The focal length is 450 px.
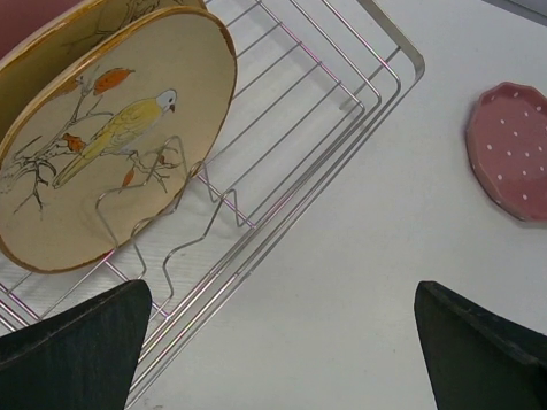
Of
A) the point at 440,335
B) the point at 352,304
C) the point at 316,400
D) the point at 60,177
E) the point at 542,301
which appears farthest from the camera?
the point at 542,301

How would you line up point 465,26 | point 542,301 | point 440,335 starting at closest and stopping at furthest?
point 440,335
point 542,301
point 465,26

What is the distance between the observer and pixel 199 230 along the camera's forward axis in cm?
41.2

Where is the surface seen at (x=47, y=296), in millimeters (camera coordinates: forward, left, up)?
(355, 177, -72)

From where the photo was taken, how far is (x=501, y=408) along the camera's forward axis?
82mm

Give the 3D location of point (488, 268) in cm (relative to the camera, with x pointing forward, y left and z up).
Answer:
(50.9, -25.3, -7.4)

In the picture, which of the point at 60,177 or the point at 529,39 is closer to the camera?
the point at 60,177

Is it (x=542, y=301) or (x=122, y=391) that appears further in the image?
(x=542, y=301)

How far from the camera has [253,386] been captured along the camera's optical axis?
1.271 ft

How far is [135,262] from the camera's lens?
1.262ft

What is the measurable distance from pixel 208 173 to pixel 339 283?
0.545 feet

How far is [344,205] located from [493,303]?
8.58 inches

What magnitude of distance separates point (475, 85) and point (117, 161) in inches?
19.01

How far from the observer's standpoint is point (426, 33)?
0.586 m

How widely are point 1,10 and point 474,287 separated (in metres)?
0.485

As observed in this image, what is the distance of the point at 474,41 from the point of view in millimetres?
614

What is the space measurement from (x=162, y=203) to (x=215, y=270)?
0.076 metres

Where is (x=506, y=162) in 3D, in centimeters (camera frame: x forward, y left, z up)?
(55.6, -29.6, 5.4)

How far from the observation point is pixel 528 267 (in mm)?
529

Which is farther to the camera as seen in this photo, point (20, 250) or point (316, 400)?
point (316, 400)

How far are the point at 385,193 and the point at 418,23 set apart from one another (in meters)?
0.251

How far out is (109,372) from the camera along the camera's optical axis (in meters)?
0.119

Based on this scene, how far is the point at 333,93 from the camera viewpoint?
0.508 meters
